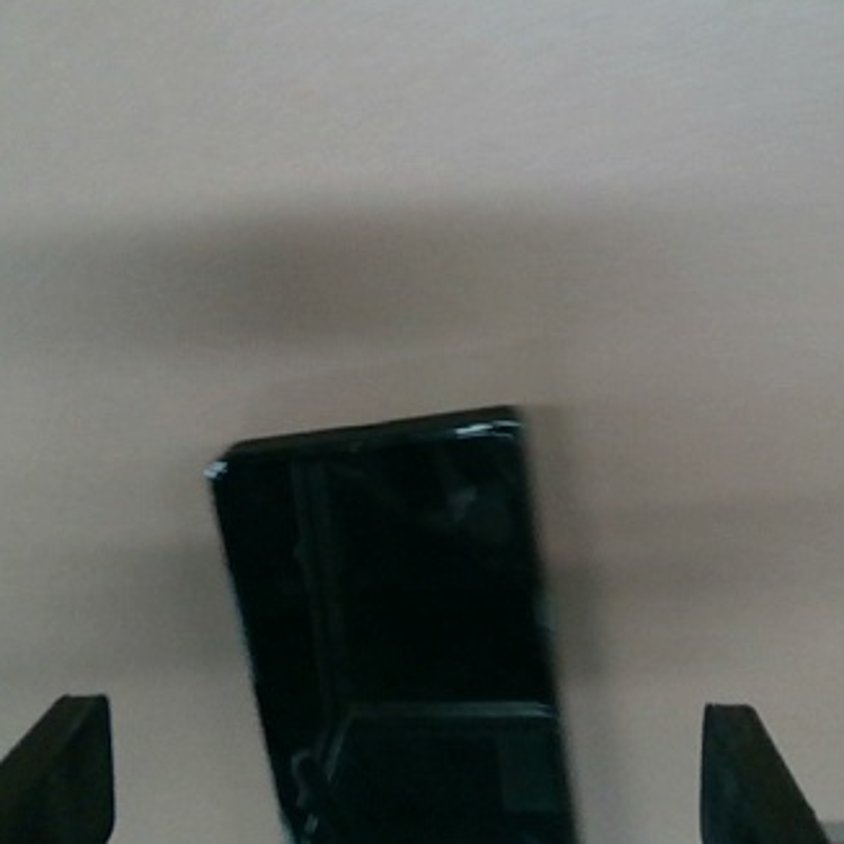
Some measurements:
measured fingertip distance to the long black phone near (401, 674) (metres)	0.06
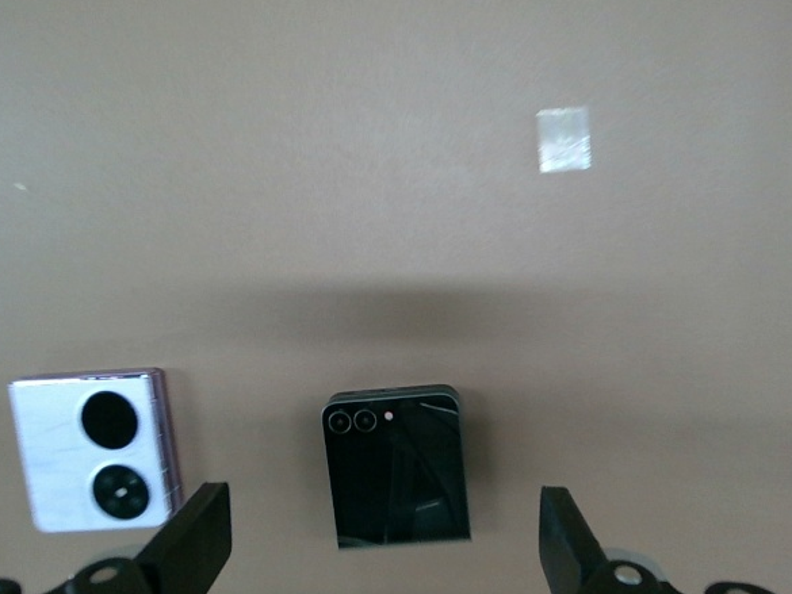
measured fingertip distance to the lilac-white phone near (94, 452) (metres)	0.20
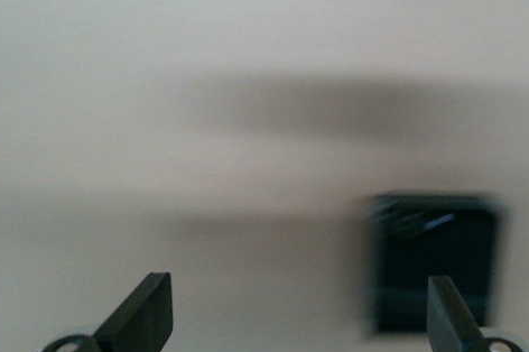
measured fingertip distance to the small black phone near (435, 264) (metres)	0.10
